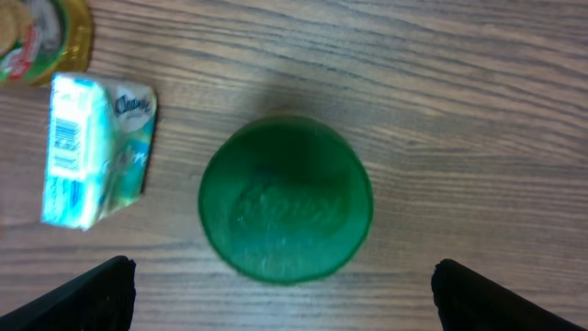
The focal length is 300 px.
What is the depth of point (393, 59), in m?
0.177
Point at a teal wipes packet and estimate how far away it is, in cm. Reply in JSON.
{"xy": [103, 108], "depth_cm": 13.9}
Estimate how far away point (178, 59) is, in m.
0.179
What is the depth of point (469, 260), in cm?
20.6
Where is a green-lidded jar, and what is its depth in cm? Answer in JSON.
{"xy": [287, 200], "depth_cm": 11.1}
